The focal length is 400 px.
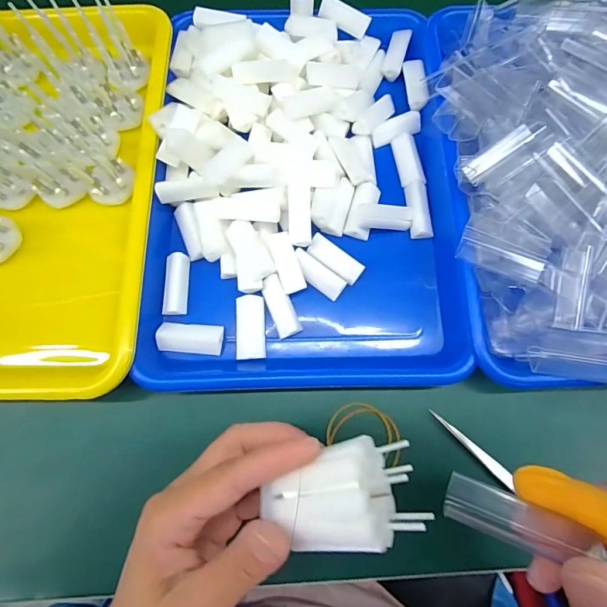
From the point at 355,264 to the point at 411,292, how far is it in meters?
0.049

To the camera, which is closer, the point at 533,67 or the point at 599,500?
the point at 599,500

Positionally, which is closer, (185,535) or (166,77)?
(185,535)

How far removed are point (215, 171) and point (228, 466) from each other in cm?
19.1

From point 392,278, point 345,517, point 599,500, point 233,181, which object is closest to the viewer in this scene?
point 599,500

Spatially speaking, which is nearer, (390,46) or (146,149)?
(146,149)

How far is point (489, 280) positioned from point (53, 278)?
15.56 inches

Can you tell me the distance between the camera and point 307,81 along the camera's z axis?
1.045 feet

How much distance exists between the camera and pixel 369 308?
30.8 centimetres

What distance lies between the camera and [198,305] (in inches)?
12.10

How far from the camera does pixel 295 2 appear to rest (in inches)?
12.58

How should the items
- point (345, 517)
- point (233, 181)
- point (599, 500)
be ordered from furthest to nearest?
point (233, 181) → point (345, 517) → point (599, 500)

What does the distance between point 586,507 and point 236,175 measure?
263 mm

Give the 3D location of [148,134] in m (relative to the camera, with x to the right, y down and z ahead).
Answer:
(-0.122, -0.133, 0.301)

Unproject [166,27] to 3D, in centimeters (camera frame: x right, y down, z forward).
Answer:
(-12.2, -24.6, 32.9)

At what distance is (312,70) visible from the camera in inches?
12.52

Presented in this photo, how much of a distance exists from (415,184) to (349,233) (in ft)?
0.222

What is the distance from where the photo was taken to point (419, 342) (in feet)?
0.985

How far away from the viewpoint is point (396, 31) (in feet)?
1.131

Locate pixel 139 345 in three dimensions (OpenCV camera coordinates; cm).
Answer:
(-11.2, 2.7, 27.9)

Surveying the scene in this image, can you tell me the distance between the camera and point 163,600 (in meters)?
0.194

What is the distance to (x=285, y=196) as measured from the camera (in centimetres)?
29.5

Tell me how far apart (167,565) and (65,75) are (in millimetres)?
356
